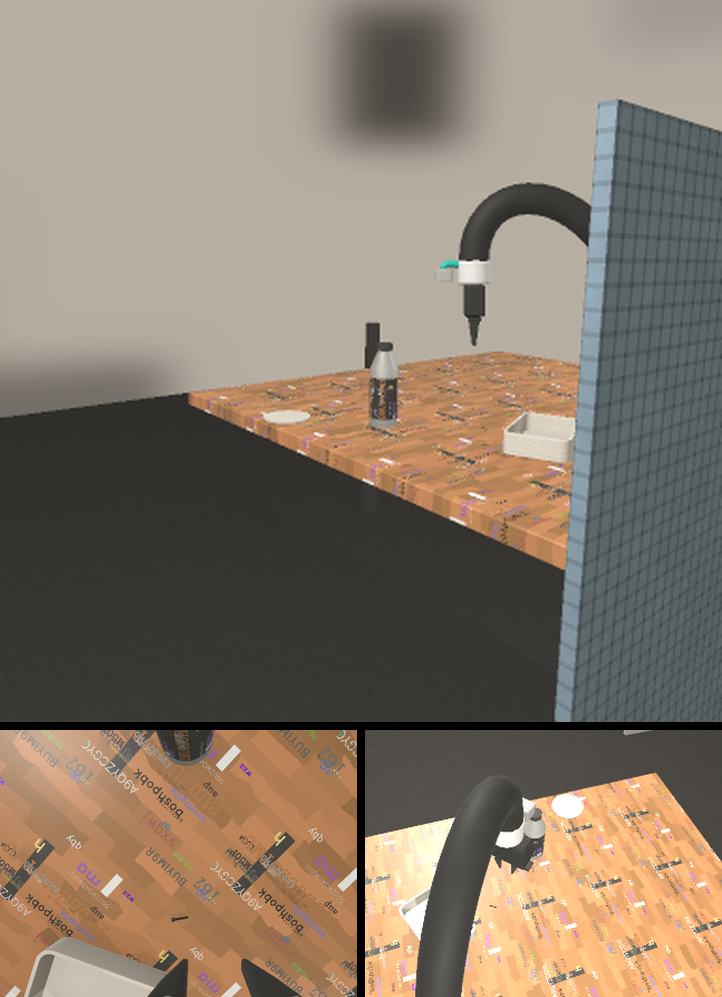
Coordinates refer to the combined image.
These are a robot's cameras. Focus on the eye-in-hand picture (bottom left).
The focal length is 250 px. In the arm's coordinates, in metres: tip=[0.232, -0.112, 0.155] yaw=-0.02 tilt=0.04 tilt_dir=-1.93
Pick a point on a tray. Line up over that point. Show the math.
Tray: at (82, 980)
Going straight down, the gripper lands at: (204, 896)
Gap right in the picture ≈ -0.141 m
Gap up in the picture ≈ -0.098 m
Picture right, in the arm's axes = (cos(yaw), sin(yaw)) = (cos(-0.02), sin(-0.02)) = (1.000, -0.020)
Picture up, in the arm's axes = (-sin(yaw), cos(yaw)) = (0.020, 1.000)
Move = gap right × picture right + gap up × picture up = -0.141 × (1.000, -0.020) + (-0.098) × (0.020, 1.000) = (-0.143, -0.095) m
Target = tip + move = (0.232, -0.112) + (-0.143, -0.095) = (0.089, -0.207) m
Distance to move = √((-0.143)² + (-0.095)²) = 0.172 m
Lined up already (within 0.02 m)? 0.172 ≥ 0.02, so no
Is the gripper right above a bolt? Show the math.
Bolt: at (178, 919)
Going straight down, the gripper lands at: (204, 896)
Gap right in the picture ≈ -0.029 m
Gap up in the picture ≈ -0.025 m
Picture right, in the arm's axes = (cos(yaw), sin(yaw)) = (cos(-0.02), sin(-0.02)) = (1.000, -0.020)
Picture up, in the arm's axes = (-sin(yaw), cos(yaw)) = (0.020, 1.000)
Move = gap right × picture right + gap up × picture up = -0.029 × (1.000, -0.020) + (-0.025) × (0.020, 1.000) = (-0.030, -0.024) m
Target = tip + move = (0.232, -0.112) + (-0.030, -0.024) = (0.202, -0.136) m
Distance to move = √((-0.030)² + (-0.024)²) = 0.038 m
Lined up (within 0.02 m)? 0.038 ≥ 0.02, so no
